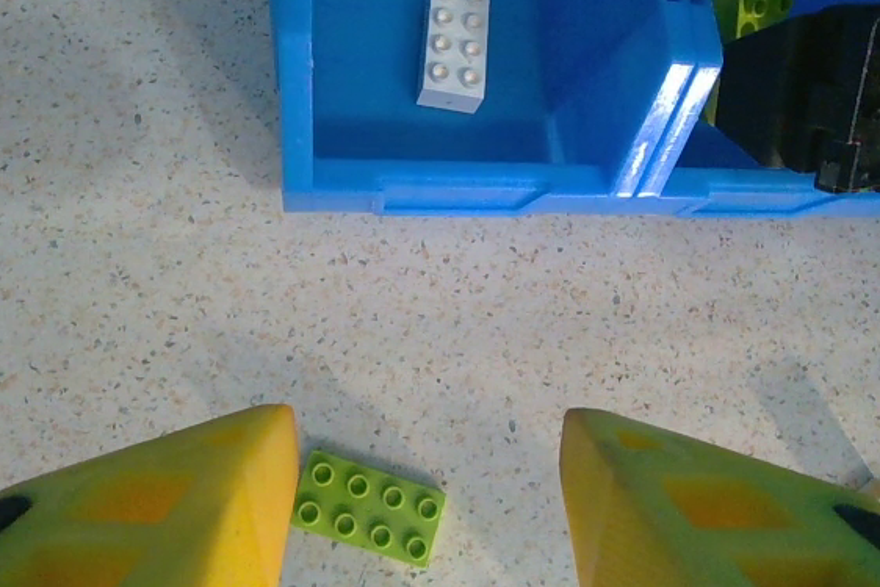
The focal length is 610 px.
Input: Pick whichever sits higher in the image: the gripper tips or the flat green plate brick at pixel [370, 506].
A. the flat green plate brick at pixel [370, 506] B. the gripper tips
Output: B.
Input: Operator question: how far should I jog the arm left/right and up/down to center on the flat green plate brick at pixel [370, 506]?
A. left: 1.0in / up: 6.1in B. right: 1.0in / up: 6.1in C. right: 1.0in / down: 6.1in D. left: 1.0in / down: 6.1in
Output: D.
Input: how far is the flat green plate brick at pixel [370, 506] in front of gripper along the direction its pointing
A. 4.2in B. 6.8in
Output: A.
